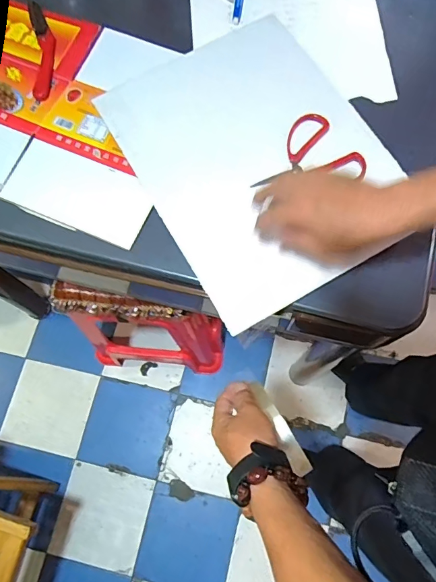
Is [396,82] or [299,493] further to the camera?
[396,82]

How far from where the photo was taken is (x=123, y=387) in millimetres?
1234

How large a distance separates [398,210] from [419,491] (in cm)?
26.5

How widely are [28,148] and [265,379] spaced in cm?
91.9

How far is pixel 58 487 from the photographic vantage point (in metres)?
1.15

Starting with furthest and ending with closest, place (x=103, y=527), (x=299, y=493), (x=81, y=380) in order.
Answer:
(x=81, y=380) → (x=103, y=527) → (x=299, y=493)

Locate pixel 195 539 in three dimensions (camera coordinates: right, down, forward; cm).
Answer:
(-6.0, 67.9, 110.2)

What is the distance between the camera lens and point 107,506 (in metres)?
1.13

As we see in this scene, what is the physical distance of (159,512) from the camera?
1.13 metres

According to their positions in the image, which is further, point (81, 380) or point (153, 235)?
point (81, 380)

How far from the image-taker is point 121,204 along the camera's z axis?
55.8 centimetres

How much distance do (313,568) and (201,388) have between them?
982 mm

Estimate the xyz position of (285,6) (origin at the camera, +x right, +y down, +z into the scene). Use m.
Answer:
(0.110, -0.462, 0.685)

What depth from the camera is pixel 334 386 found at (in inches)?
47.69

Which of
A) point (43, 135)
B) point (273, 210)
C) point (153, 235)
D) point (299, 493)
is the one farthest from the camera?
point (43, 135)

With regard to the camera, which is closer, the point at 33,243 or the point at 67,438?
the point at 33,243

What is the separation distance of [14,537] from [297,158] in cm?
89.1

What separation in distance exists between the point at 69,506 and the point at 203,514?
0.37 metres

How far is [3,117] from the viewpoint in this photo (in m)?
0.61

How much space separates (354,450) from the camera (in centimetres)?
116.2

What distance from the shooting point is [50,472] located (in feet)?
3.92

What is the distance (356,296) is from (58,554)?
43.16 inches

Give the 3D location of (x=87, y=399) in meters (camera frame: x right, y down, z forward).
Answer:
(-0.387, 0.323, 1.216)
